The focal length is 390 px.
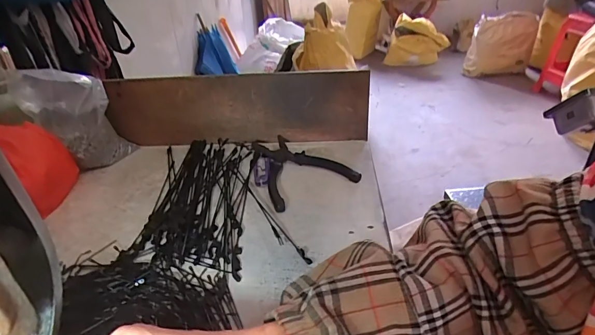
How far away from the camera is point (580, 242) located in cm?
24.1

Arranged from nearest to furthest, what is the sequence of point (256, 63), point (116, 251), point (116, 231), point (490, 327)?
point (490, 327), point (116, 251), point (116, 231), point (256, 63)

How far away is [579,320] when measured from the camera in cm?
24.3

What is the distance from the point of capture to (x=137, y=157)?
2.028 feet

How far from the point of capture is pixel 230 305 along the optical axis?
0.35 metres

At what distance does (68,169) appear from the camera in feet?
1.81

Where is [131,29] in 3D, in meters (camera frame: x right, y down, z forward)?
(-0.677, -0.562, 1.580)

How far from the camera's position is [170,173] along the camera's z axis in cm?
55.7

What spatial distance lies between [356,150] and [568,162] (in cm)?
177.1

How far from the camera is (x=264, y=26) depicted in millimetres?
2399

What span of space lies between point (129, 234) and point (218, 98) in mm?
253

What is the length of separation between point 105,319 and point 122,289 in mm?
34

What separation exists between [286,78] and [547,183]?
39.3 centimetres

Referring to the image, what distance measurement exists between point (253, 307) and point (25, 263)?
19.8 cm

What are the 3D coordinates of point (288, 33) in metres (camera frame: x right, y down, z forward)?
(-0.062, -0.972, 2.804)

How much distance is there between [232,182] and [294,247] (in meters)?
0.15

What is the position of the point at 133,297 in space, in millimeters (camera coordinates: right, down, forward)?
(-152, 120, 358)

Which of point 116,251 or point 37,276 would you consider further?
point 116,251

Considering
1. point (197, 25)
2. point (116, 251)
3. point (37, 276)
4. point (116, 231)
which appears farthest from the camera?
point (197, 25)

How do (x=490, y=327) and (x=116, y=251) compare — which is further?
(x=116, y=251)

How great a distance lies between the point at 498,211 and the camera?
27.7cm

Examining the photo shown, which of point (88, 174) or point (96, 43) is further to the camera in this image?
point (96, 43)

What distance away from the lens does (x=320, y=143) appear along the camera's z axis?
0.62m
